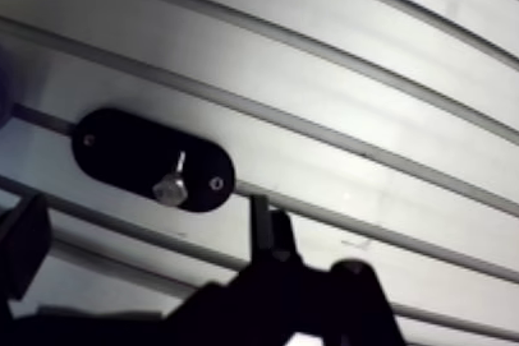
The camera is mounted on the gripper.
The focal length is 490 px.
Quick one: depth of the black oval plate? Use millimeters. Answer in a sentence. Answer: The black oval plate has a depth from the camera of 291 millimeters.
